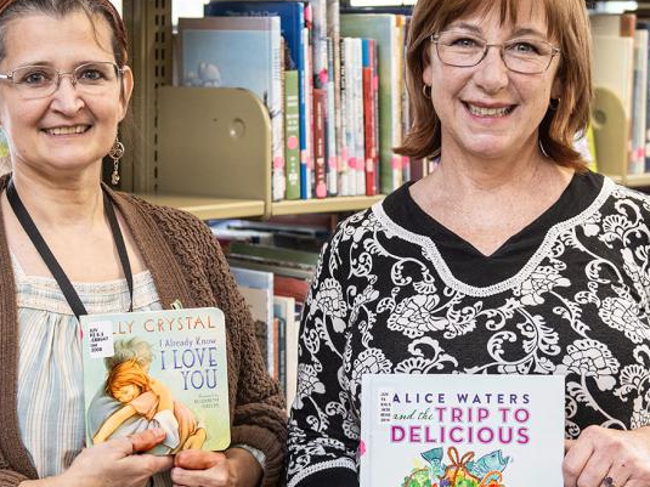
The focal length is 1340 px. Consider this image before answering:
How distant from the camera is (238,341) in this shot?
1867 mm

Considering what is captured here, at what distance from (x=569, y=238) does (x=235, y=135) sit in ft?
2.68

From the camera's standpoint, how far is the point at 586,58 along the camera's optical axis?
1.76 meters

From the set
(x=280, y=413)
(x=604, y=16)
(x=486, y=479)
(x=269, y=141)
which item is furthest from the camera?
(x=604, y=16)

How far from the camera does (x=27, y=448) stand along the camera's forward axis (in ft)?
5.42

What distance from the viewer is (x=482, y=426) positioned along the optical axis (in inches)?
61.2

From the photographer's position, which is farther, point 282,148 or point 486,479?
point 282,148

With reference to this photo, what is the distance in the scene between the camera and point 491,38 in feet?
5.58

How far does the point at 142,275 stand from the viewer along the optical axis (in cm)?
180

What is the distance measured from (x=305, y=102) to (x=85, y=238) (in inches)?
30.8

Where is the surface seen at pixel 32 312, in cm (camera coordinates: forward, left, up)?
(169, 37, -9)

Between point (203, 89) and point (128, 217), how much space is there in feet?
1.98

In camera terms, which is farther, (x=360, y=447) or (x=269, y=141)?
(x=269, y=141)

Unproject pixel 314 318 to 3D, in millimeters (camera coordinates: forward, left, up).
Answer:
(1784, 15, -101)

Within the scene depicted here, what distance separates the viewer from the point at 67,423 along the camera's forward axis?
1678 mm

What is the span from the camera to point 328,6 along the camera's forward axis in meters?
2.52

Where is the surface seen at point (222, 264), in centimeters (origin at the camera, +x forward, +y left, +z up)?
(190, 15, -3)

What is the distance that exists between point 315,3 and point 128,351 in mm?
1039

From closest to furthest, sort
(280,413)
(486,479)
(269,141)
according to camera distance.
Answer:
(486,479), (280,413), (269,141)

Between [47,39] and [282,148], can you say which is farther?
[282,148]

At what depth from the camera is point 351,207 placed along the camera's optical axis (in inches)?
100.0

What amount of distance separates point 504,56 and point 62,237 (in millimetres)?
619

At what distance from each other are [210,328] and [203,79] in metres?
0.88
